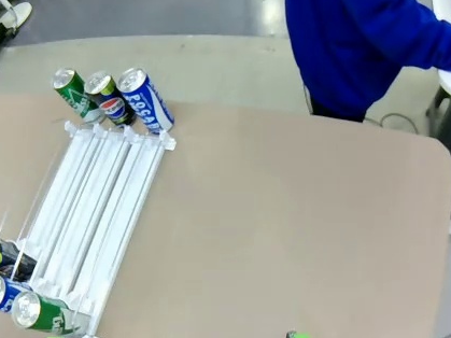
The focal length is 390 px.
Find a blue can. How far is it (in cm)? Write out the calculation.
Location: (136, 86)
Edge pixels: (134, 109), (157, 93)
Size in pixels = √((157 − 134)² + (109 − 93)²) = 28 px
Real size ≈ 4.6 cm
Distance from the camera = focal length × real size ÷ size in pixels = 390 × 4.6 ÷ 28 = 64.1 cm
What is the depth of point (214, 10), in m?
2.098
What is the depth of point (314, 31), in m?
0.672
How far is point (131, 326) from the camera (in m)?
0.591
